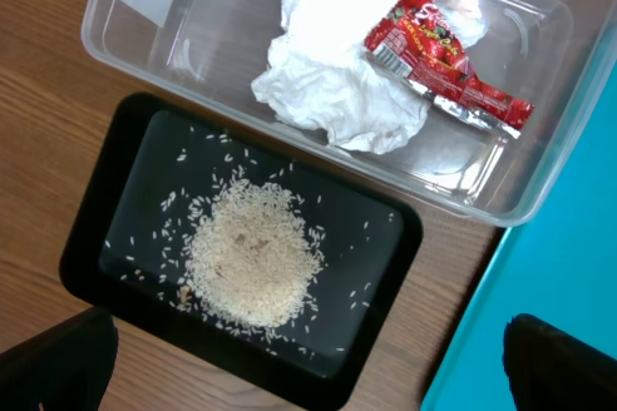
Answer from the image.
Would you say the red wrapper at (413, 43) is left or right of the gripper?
right

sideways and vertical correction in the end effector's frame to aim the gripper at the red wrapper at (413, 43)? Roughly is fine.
0.08 metres right and 0.03 metres up

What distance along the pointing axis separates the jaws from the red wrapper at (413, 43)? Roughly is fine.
0.26 metres

